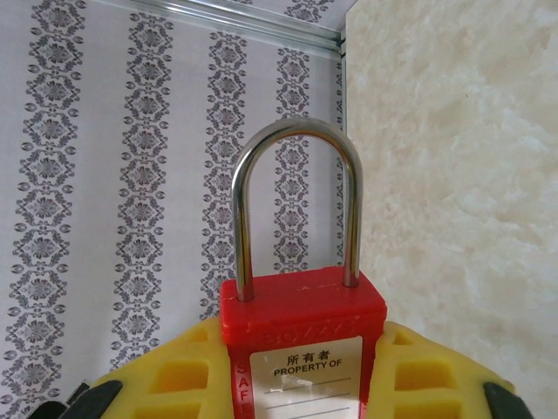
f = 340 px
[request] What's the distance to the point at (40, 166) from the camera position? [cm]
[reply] 50.7 cm
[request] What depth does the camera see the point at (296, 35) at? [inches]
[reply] 26.5 in
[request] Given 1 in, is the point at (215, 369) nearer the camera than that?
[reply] no
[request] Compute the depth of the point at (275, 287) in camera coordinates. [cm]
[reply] 8.5 cm
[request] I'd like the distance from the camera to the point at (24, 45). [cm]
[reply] 51.0 cm
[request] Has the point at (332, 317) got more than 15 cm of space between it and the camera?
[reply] no
